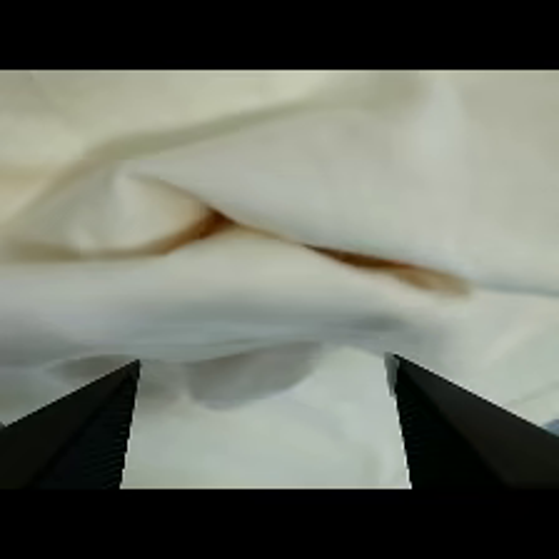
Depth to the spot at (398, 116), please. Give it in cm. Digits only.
17.3

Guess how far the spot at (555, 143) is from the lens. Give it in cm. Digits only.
19.2

